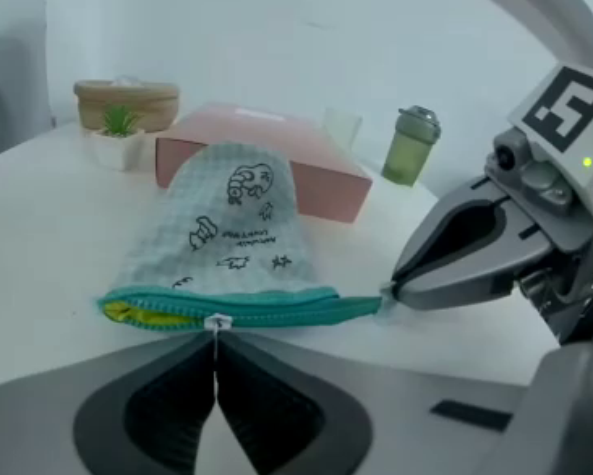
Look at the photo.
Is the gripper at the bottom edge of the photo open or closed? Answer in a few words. Closed on the zipper pull
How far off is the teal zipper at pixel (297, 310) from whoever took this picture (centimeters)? Roughly 14.3 cm.
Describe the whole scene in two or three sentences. Two robot grippers are working on a light checked pouch with black doodles and a teal zipper, which lies on a white table. One gripper is at the zipper pull while the other, on the right, holds the end of the zipper. Behind the pouch are a pink box, a small potted plant, a woven basket and a green cup with a dark lid.
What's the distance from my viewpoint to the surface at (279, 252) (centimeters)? Depth: 18.4 cm.
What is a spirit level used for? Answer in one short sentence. It shows whether a surface is perfectly horizontal or vertical.
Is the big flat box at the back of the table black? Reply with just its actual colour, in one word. Pink
